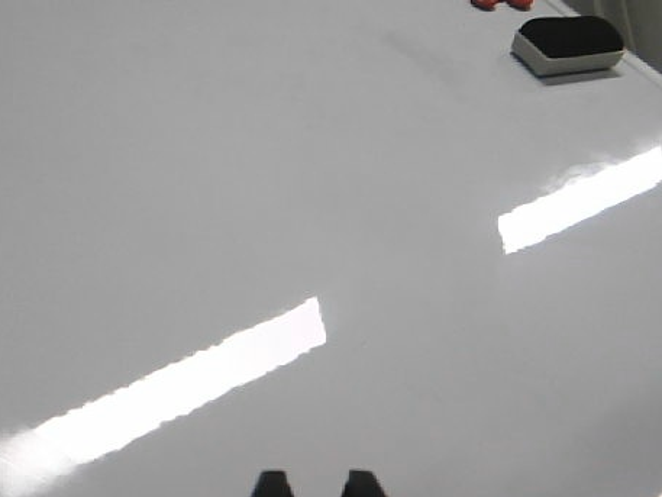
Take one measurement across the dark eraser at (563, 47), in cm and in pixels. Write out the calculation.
Physical size ≈ 11.0 cm
Edge pixels: (512, 47), (625, 47)
Apparent size = 625 - 512 = 113 px
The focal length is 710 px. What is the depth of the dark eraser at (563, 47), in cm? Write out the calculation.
Distance = focal length · physical size / apparent size = 710 · 11.0 / 113 = 69.1 cm
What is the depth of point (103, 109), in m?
0.530
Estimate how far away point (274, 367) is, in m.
0.413
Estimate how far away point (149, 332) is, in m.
0.412
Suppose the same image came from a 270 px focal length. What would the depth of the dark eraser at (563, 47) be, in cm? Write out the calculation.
Distance = focal length · physical size / apparent size = 270 · 11.0 / 113 = 26.3 cm
